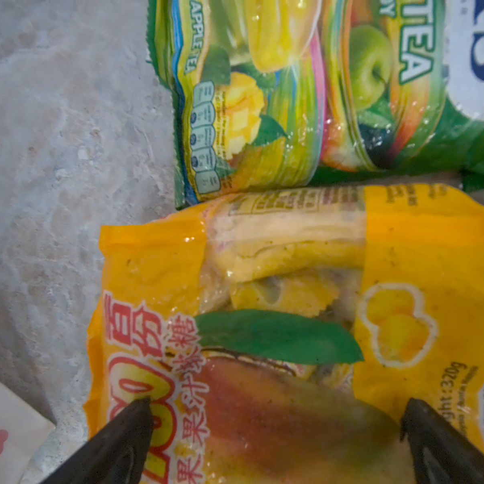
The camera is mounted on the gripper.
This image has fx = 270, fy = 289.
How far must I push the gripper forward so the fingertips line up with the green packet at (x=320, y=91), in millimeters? 52 millimeters.
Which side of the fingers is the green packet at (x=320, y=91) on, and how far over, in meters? Right 0.018 meters.
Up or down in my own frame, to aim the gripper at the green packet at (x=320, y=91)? Up.
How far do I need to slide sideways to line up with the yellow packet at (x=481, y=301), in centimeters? Right 5.9 centimeters.
